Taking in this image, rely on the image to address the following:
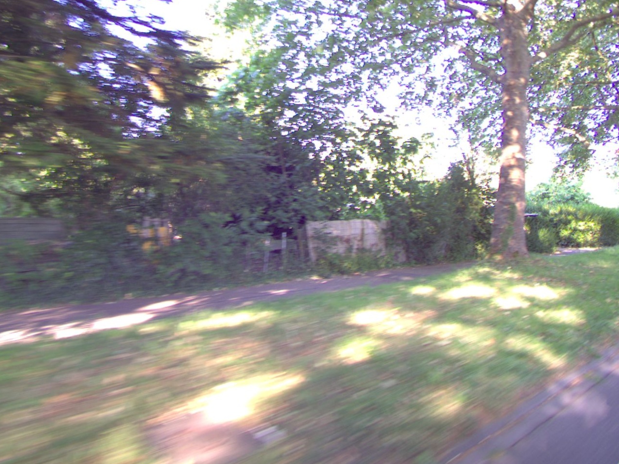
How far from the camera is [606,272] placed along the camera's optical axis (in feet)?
35.5

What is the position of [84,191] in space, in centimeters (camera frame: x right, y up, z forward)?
(-533, 91, 1089)

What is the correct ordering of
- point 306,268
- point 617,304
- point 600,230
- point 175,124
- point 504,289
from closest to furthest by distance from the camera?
point 617,304 < point 504,289 < point 175,124 < point 306,268 < point 600,230

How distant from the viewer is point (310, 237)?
1567 cm

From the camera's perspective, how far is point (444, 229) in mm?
19442

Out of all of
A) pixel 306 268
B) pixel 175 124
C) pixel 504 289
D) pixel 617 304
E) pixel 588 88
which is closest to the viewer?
pixel 617 304

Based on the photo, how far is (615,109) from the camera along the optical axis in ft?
88.9

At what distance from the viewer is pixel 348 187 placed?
832 inches

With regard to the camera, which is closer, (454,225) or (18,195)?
(18,195)

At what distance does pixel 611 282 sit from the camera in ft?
30.9

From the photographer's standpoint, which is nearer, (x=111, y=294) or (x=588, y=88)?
(x=111, y=294)

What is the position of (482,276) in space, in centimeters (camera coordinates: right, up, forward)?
(339, -82, 995)

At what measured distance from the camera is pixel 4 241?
9179mm

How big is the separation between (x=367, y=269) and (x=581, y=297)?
29.5ft

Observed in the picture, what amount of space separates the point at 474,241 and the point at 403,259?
13.3ft

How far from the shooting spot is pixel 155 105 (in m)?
12.4

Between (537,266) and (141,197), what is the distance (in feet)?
32.4

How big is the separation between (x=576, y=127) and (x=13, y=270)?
104ft

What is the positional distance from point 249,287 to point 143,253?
277 centimetres

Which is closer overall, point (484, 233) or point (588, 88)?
point (484, 233)

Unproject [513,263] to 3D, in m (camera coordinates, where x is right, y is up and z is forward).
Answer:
(4.88, -0.73, 12.16)

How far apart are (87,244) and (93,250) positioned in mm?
191

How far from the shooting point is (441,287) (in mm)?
8300
